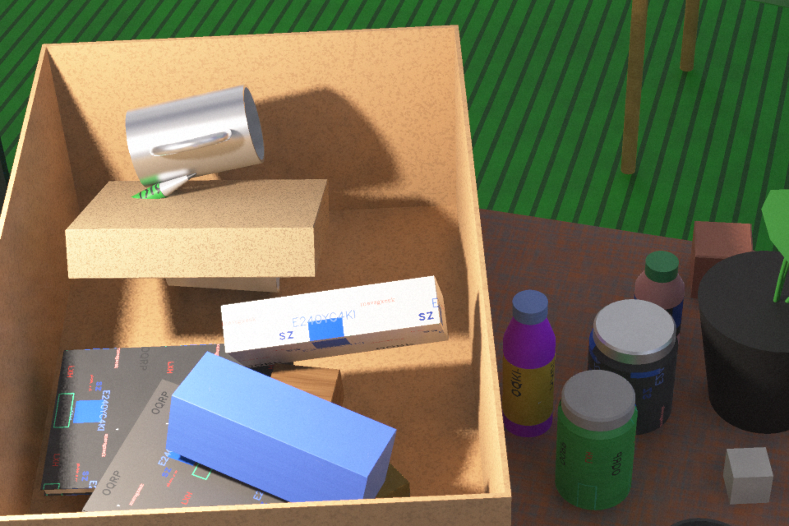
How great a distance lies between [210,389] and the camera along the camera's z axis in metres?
1.280

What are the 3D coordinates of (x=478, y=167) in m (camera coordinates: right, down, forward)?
(0.164, -0.186, 3.191)

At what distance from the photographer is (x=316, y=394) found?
52.65 inches

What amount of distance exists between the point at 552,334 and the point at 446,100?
0.325m

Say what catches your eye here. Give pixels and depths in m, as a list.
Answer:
- cube [748,475]: 1.376 m
- jar [595,440]: 1.334 m

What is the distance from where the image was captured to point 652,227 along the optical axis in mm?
3033

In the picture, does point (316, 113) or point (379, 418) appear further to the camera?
point (316, 113)

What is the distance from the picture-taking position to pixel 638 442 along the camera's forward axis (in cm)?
145.4

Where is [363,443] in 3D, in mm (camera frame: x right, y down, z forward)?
(-24, 139, 1262)

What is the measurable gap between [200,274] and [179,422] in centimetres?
16.2

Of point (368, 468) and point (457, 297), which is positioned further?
point (457, 297)

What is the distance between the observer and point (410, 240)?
5.492ft

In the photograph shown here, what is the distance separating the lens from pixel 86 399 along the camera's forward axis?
1.405 metres

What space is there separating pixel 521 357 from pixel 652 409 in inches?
5.19

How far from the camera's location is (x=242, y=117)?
1.466 metres

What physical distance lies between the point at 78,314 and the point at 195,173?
0.713 feet

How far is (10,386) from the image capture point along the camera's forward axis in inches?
53.72

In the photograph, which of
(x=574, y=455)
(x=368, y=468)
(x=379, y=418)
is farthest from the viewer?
(x=379, y=418)
